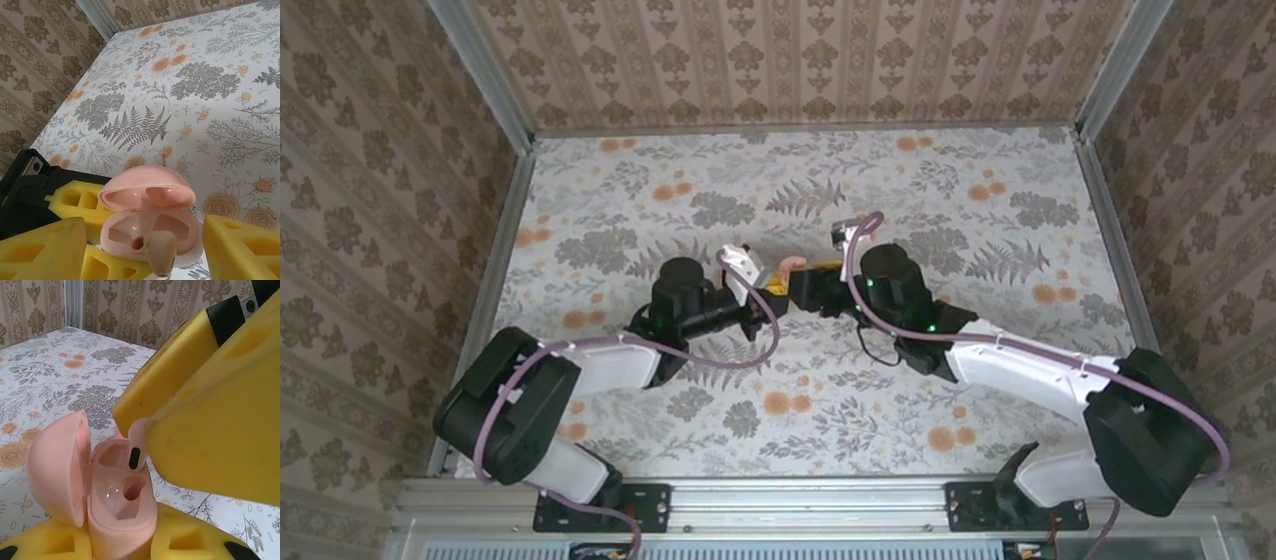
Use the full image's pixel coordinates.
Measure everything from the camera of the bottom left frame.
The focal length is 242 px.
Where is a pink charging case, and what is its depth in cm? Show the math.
Pixel: (117, 496)
Endpoints: (42, 431), (152, 538)
Size in pixels = sqrt((152 - 42)^2 + (538 - 431)^2) = 153 px
Actual size ≈ 4.4 cm
Depth = focal length * actual size / size in pixels = 242 * 4.4 / 153 = 7.0 cm
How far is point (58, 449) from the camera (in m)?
0.066
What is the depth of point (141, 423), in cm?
8.3
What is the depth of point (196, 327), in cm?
10.2
